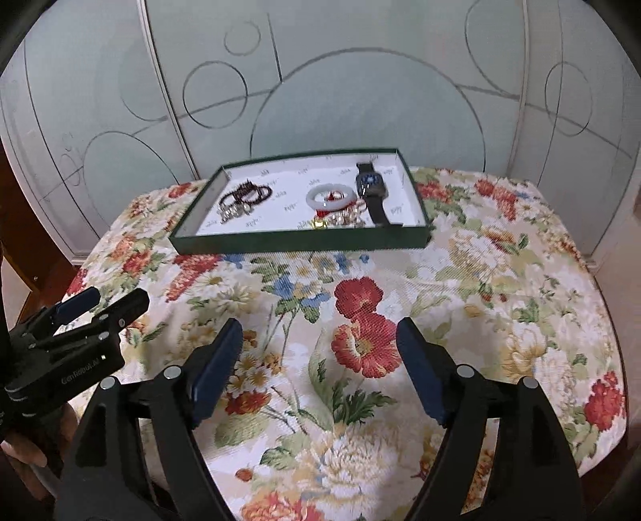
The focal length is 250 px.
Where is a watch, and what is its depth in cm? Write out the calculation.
Location: (370, 185)
Edges: (359, 196), (387, 192)
Size in pixels = √((387 − 359)² + (196 − 192)²) = 28 px
Actual size ≈ 3.9 cm
Distance = focal length × actual size / size in pixels = 250 × 3.9 / 28 = 34.8 cm
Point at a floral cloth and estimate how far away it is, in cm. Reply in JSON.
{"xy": [319, 429], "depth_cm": 15.6}
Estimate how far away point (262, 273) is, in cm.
27.1
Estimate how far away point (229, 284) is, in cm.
26.6
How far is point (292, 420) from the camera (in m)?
0.16
